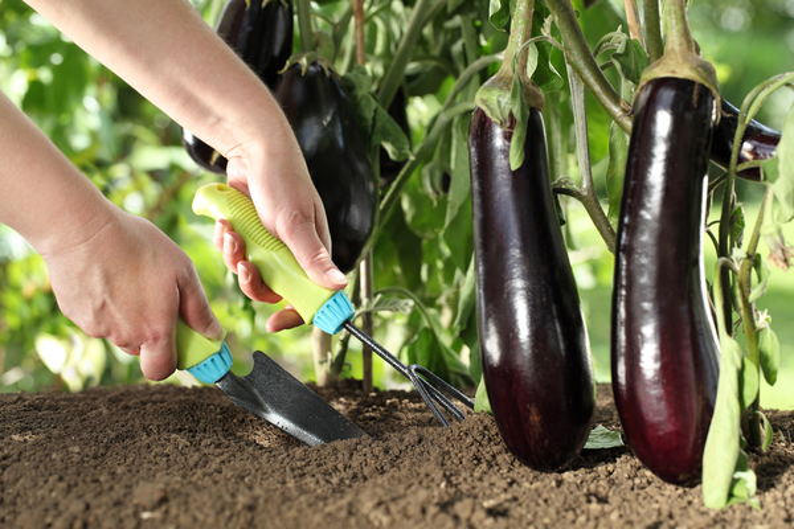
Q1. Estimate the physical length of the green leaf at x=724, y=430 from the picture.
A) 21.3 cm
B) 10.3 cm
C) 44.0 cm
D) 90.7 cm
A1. B)

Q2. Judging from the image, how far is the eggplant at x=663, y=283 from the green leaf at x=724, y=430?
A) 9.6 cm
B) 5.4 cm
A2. A)

